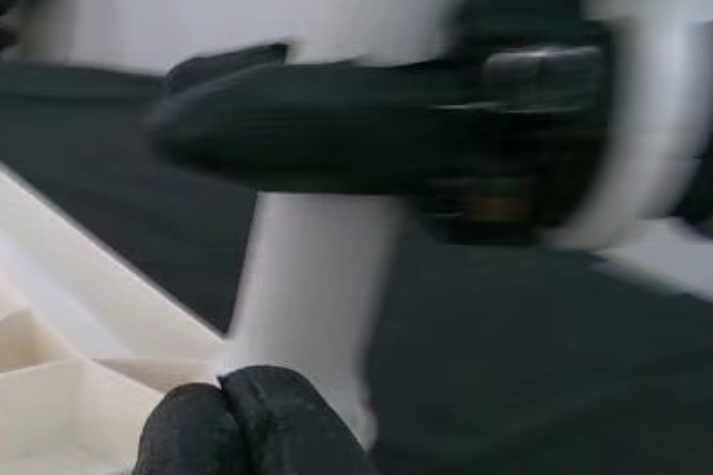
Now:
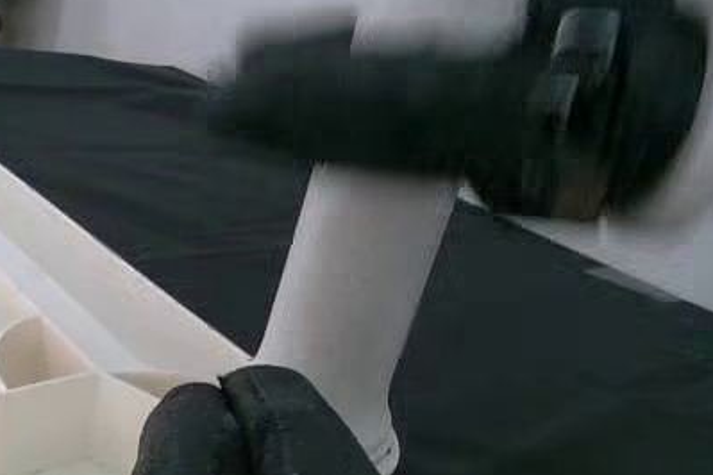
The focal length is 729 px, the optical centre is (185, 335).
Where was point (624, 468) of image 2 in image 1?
[608, 455]
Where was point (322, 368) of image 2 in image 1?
[292, 355]
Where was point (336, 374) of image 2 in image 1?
[301, 356]
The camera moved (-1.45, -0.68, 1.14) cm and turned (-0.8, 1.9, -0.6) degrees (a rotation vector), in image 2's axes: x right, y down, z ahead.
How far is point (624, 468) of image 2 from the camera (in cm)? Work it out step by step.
Match in image 1: (608, 455)
Lens distortion: small
With the camera's turn undone = (608, 455) rotated by (0.8, -1.9, 0.6) degrees = (574, 447)
Disparity in x = 574 - 624 = -50 px
Pixels from centre = 574 - 185 = 389 px
Depth = (focal length * move right - pixels from centre * move ahead) / disparity = (729 * (-1.45) - 389 * 1.14) / (-50) = (-1057.05 - 443.46) / (-50) = -1500.51 / (-50) = 30.0 cm
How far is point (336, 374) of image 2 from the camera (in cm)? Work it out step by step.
Match in image 1: (301, 356)
Lens distortion: small
With the camera's turn undone = (301, 356) rotated by (0.8, -1.9, 0.6) degrees = (276, 347)
Disparity in x = 276 - 336 = -60 px
Pixels from centre = 276 - 185 = 91 px
Depth = (focal length * move right - pixels from centre * move ahead) / disparity = (729 * (-1.45) - 91 * 1.14) / (-60) = (-1057.05 - 103.74) / (-60) = -1160.79 / (-60) = 19.3 cm
